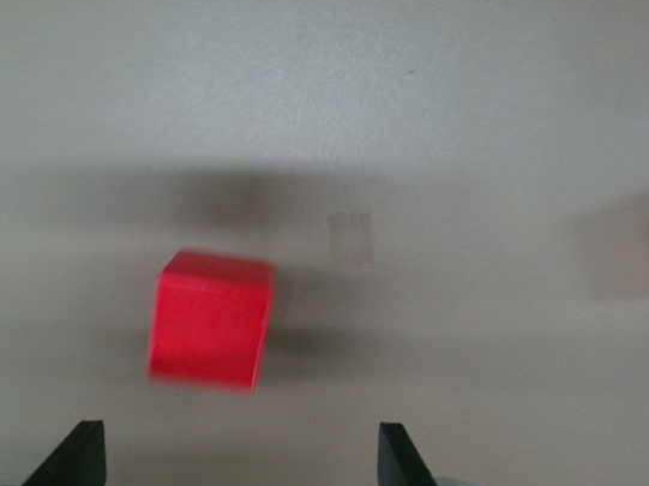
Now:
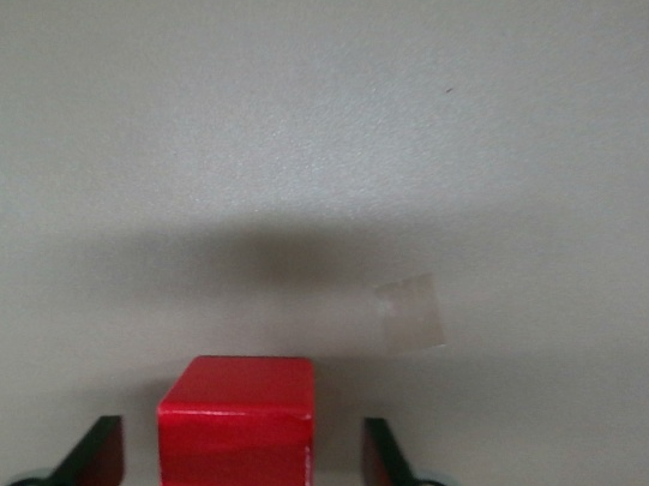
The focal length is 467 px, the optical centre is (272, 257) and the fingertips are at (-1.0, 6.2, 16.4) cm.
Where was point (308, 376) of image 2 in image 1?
[269, 272]
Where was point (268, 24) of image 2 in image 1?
out of view
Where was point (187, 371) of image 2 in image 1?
[174, 258]
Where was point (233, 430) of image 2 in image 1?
[214, 293]
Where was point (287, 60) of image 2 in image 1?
[291, 21]
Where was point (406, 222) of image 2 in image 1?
[360, 169]
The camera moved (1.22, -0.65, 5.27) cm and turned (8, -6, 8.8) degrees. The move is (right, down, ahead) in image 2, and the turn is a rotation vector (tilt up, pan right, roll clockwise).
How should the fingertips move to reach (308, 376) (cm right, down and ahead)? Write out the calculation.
Match in image 1: (269, 272)
Lens distortion: small
With the camera's turn undone = (269, 272) rotated by (-8, 6, -8.8) degrees = (326, 335)
Shift in y = 335 - 376 = -41 px
Pixels from centre = 335 - 257 = 78 px
Depth = (focal length · move down - pixels from centre · move ahead) / shift = (467 · (-0.65) - 78 · 5.27) / (-41) = (-303.55 - 411.06) / (-41) = -714.61 / (-41) = 17.4 cm
Right of the camera = (x - centre x) · depth / focal length = (308 - 272) · 17.4 / 467 = 1.3 cm
Down from the camera = (y - centre y) · depth / focal length = (376 - 257) · 17.4 / 467 = 4.4 cm
From the fingertips = (right, down, depth) - fingertips = (1.3, 4.4, 17.4) - (-1.0, 6.2, 16.4) = (2.3, -1.8, 1.0) cm
Would the fingertips close on that exact spot? maybe
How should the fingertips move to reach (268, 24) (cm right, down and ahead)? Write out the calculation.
Match in image 1: out of view, so can't triangulate
Estimated depth ≈ 18.1 cm
Right of the camera = (x - centre x) · depth / focal length = (268 - 272) · 18.1 / 467 = -0.2 cm
Down from the camera = (y - centre y) · depth / focal length = (24 - 257) · 18.1 / 467 = -9.0 cm
From the fingertips = (right, down, depth) - fingertips = (-0.2, -9.0, 18.1) - (-1.0, 6.2, 16.4) = (0.8, -15.2, 1.7) cm
Would the fingertips close on that exact spot? no
